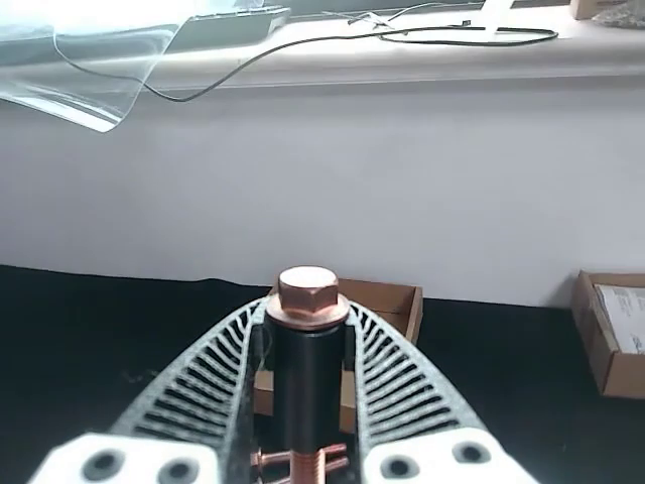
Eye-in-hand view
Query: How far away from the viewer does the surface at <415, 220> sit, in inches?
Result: Looks like 18.7 inches.
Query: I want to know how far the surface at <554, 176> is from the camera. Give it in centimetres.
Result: The depth is 42.2 centimetres.
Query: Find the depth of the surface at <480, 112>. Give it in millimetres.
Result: 411 millimetres or so.
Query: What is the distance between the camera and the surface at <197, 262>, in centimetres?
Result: It's roughly 58.3 centimetres from the lens.
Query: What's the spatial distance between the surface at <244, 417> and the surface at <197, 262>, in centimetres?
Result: Roughly 51.4 centimetres in a straight line.
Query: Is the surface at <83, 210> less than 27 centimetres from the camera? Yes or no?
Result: No.
